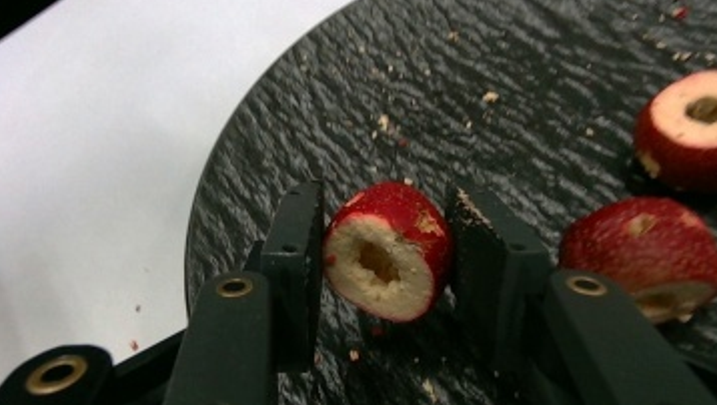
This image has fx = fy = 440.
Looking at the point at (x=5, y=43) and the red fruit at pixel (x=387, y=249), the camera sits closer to the red fruit at pixel (x=387, y=249).
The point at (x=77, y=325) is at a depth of 17 cm.
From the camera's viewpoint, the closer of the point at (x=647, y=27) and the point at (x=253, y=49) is the point at (x=647, y=27).
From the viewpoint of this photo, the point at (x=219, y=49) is 25 cm away.
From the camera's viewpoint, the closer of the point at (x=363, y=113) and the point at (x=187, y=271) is the point at (x=187, y=271).
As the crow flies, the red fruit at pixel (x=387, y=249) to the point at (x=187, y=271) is 8 cm.
